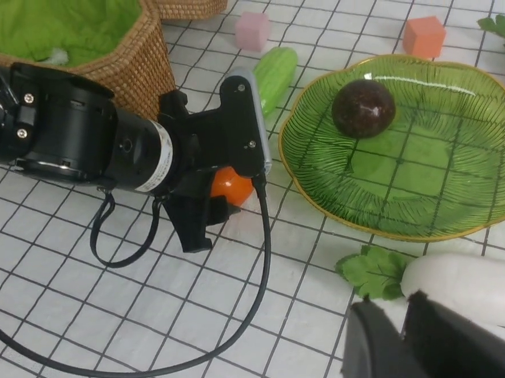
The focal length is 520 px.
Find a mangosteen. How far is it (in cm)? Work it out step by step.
Location: (362, 109)
Endpoints: (363, 79), (363, 138)
Size in pixels = 138 - 79 = 59 px
Physical size ≈ 6.2 cm
Distance from the camera = focal length * physical size / size in pixels = 520 * 6.2 / 59 = 54.6 cm
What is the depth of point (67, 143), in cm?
30.8
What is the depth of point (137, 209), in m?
0.581
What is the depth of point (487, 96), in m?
0.558
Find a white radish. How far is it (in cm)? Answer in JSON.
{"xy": [489, 289], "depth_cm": 41.5}
